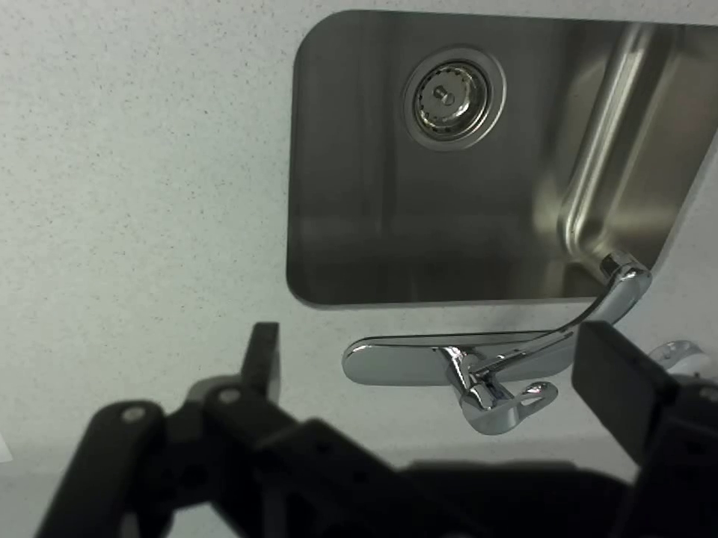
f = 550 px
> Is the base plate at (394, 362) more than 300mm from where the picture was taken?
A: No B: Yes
B
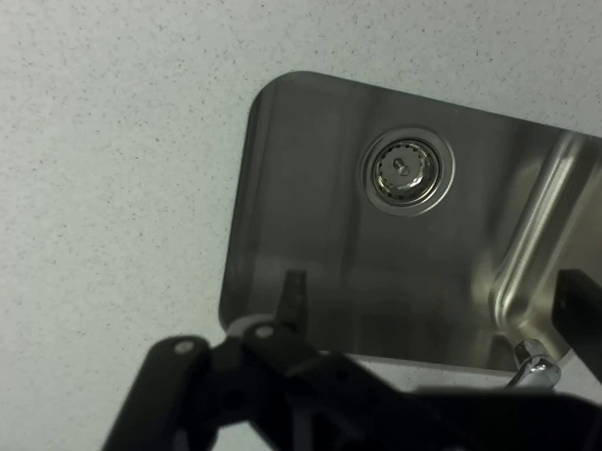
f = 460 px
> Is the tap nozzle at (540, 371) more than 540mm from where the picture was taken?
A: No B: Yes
A
